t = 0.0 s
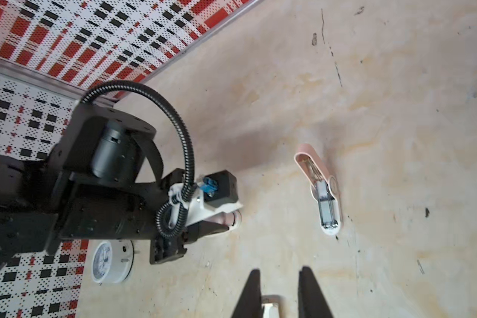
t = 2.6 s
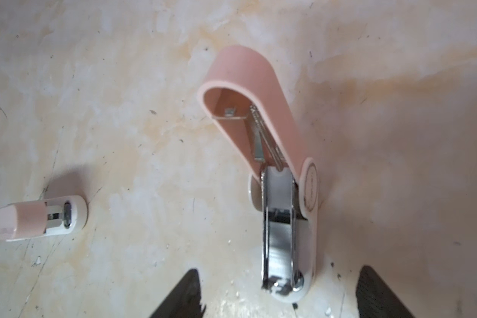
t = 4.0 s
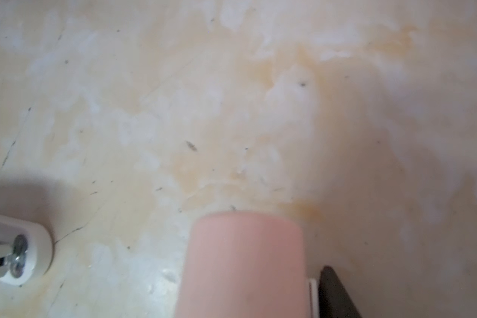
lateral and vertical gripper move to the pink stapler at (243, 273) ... Left: 6 mm; up: 42 mm.
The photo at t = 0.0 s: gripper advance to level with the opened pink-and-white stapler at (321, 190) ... 197 mm.
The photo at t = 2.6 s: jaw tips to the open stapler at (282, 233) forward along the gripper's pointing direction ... 24 mm.
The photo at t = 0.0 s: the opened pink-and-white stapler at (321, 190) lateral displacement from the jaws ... Right: 60 mm.
